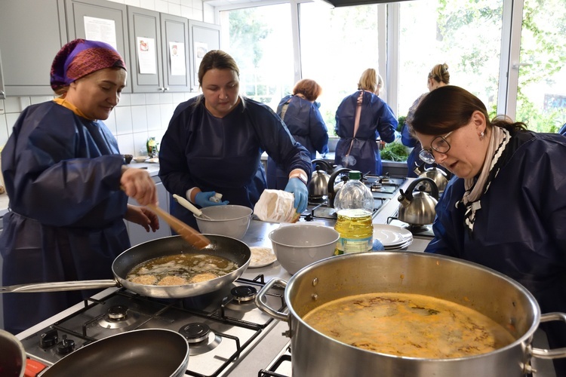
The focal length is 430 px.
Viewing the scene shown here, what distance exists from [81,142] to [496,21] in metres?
4.63

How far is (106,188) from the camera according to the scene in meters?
1.44

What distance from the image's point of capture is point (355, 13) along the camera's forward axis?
17.3 ft

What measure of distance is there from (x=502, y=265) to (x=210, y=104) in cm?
155

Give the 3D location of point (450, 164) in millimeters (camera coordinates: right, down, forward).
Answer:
(554, -79, 1424)

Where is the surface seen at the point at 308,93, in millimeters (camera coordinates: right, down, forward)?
(278, -1042, 4727)

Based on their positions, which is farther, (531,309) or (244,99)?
(244,99)

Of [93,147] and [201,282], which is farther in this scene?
[93,147]

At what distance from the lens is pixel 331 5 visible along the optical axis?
203 cm

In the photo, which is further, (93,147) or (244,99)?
(244,99)

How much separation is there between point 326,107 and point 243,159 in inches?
145

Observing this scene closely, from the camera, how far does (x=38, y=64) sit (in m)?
3.18

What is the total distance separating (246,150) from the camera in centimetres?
234

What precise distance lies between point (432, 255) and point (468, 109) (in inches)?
23.3

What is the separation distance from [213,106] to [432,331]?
65.8 inches

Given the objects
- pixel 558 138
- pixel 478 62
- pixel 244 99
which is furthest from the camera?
pixel 478 62

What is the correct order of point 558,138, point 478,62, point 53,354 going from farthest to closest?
point 478,62 → point 558,138 → point 53,354

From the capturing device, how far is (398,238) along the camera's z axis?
5.86 feet

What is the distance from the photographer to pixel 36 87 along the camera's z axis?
3213mm

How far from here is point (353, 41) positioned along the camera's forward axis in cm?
541

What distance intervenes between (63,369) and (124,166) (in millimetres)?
770

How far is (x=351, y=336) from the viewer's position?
875mm

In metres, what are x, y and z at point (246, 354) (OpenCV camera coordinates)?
(-0.09, 0.39, 1.02)
